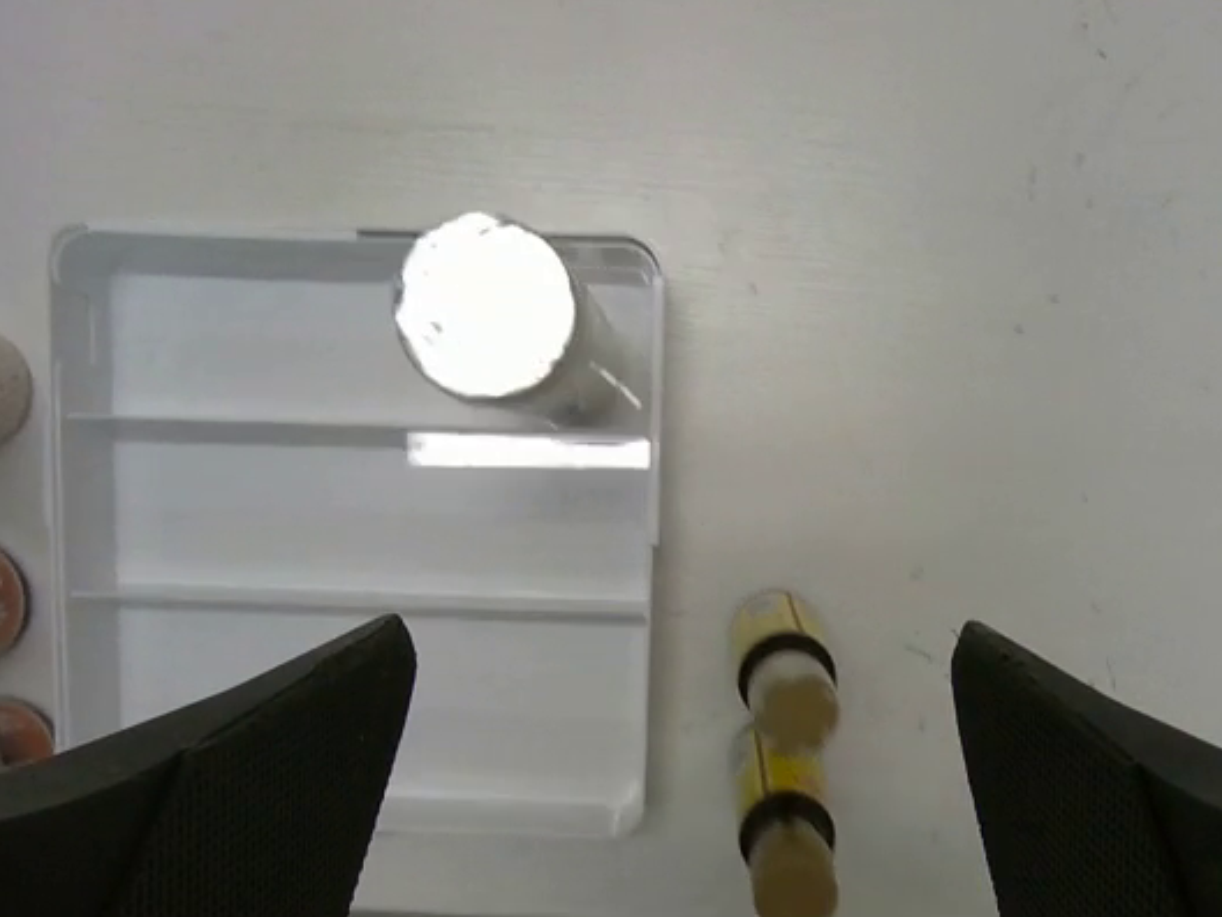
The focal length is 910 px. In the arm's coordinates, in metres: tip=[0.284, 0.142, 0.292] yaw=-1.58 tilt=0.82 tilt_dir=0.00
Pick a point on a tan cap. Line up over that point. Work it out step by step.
Tan cap: pixel (792, 871)
Where the gripper would land: (714, 534)
Offset right in the image ≈ 0.029 m
Offset up in the image ≈ -0.100 m
Image right, in the arm's axes = (cos(yaw), sin(yaw)) = (cos(-1.58), sin(-1.58)) = (-0.009, -1.000)
Image up, in the arm's axes = (-sin(yaw), cos(yaw)) = (1.000, -0.009)
Move = offset right × image right + offset up × image up = 0.029 × (-0.009, -1.000) + (-0.100) × (1.000, -0.009) = (-0.100, -0.028) m
Goal = tip + move = (0.284, 0.142) + (-0.100, -0.028) = (0.184, 0.114) m
Length of the move = √((-0.100)² + (-0.028)²) = 0.104 m
Lined up before the move (within 0.02 m)? 0.104 ≥ 0.02, so no
